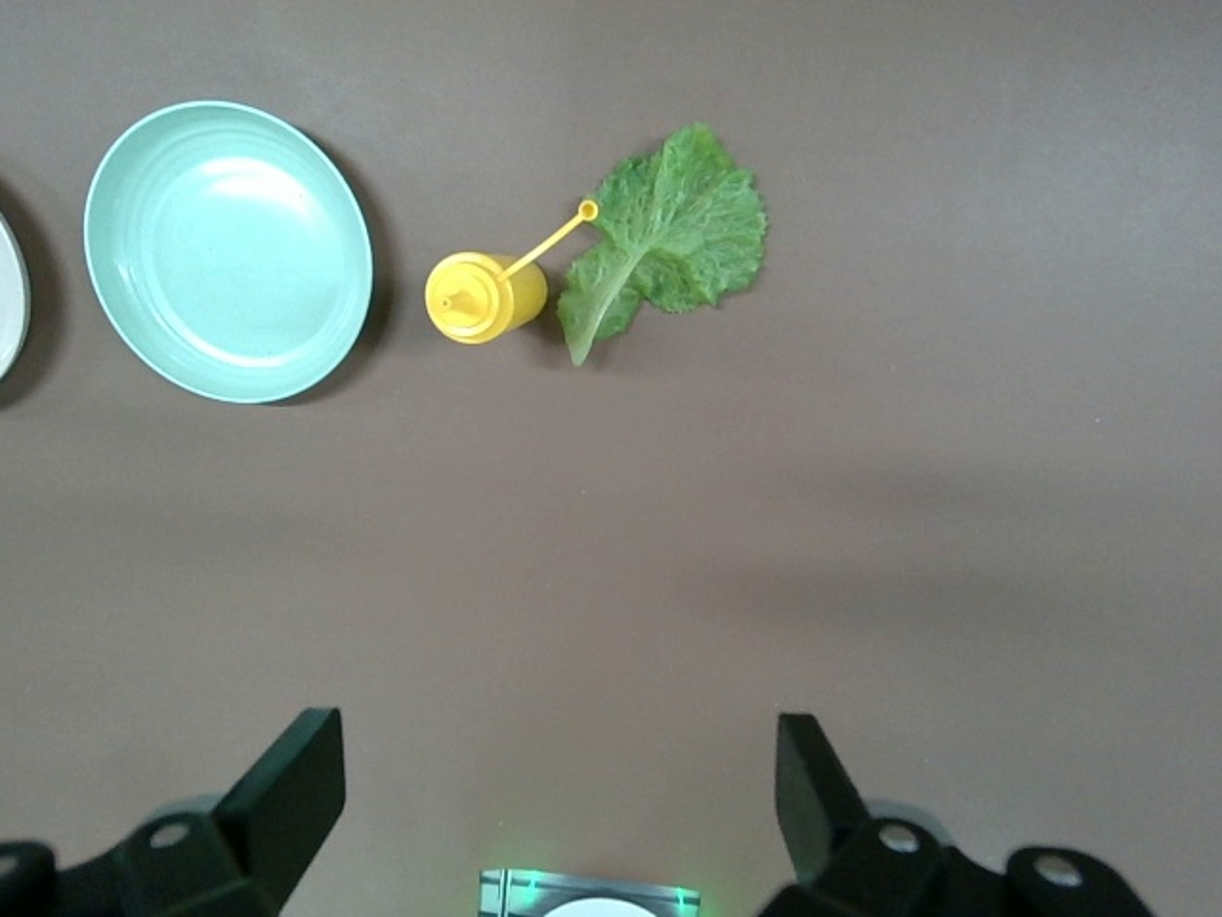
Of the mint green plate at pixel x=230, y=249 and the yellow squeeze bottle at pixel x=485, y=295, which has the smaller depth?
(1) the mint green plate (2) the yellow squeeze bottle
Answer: (2) the yellow squeeze bottle
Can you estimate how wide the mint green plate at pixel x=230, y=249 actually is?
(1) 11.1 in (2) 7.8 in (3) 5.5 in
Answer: (2) 7.8 in
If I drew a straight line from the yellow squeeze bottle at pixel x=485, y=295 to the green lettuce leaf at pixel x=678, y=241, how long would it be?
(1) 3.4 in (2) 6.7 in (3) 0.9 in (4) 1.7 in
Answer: (2) 6.7 in
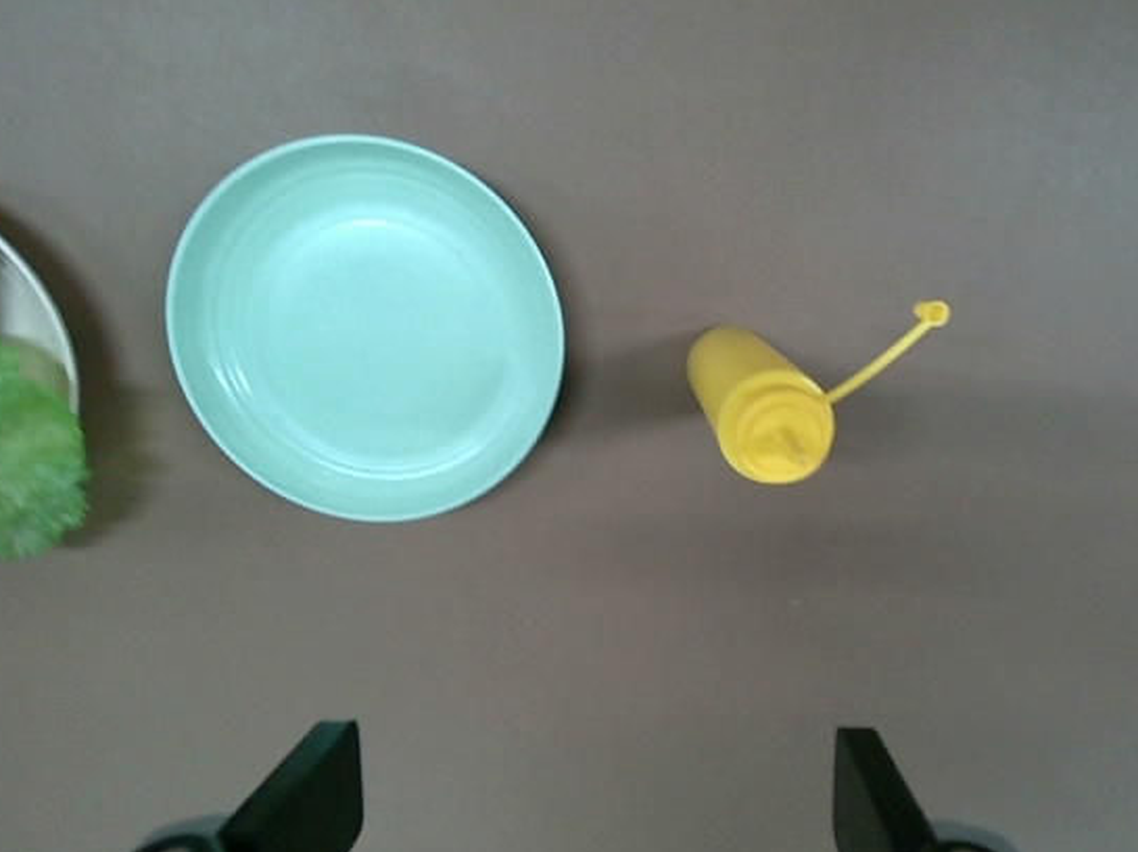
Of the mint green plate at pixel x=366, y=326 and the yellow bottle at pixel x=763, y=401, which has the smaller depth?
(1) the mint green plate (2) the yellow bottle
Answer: (2) the yellow bottle
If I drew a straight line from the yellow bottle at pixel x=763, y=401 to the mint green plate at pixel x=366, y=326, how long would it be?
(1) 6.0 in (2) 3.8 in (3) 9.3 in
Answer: (3) 9.3 in
